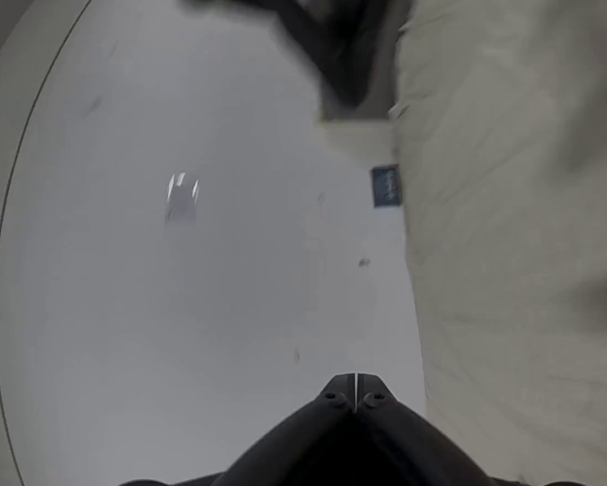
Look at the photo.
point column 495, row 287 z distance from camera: 43.5 centimetres.
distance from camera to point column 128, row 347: 124.5 centimetres.
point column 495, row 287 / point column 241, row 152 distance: 120.7 centimetres.
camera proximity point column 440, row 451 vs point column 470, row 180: Point column 440, row 451.
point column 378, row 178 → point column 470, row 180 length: 76.1 centimetres.
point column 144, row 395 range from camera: 118.8 centimetres.
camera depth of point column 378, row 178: 124.8 centimetres.
